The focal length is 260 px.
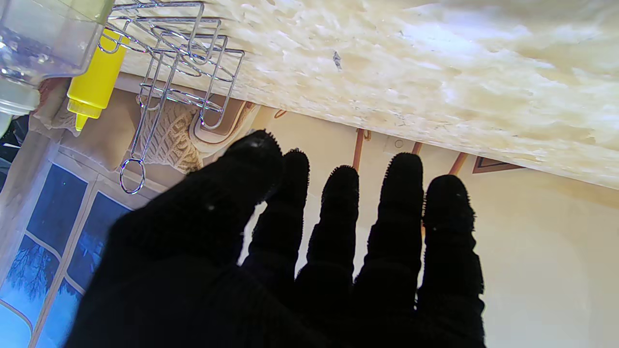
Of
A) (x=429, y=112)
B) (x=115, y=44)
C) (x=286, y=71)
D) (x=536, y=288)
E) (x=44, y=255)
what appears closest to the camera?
(x=429, y=112)

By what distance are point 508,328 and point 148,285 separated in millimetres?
458

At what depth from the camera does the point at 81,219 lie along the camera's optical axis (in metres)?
0.69

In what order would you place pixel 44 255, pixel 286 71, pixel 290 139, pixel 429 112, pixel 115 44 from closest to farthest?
pixel 429 112 < pixel 286 71 < pixel 115 44 < pixel 290 139 < pixel 44 255

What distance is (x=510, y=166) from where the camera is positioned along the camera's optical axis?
38.7 centimetres

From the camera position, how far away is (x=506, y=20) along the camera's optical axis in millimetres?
134

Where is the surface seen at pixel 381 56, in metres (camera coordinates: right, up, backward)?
(0.060, 0.098, -0.211)

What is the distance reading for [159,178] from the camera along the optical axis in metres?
0.61

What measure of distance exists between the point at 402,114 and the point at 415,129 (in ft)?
0.17

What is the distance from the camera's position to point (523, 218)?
36.8 cm

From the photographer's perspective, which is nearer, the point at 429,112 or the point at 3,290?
the point at 429,112

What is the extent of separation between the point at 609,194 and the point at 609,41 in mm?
333

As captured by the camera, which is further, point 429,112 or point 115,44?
point 115,44

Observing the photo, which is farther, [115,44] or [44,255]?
[44,255]

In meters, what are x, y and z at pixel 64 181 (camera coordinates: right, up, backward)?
(-0.697, -0.008, -0.753)

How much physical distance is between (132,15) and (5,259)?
38.88 inches

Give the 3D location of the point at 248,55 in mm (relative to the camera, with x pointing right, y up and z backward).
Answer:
(-66, 143, -305)

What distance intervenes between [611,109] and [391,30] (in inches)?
6.28

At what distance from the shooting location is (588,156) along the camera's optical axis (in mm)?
260

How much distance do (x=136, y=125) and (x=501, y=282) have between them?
0.83 metres

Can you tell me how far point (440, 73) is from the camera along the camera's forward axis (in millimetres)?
205

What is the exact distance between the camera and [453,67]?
192mm

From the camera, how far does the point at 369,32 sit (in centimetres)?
18.5
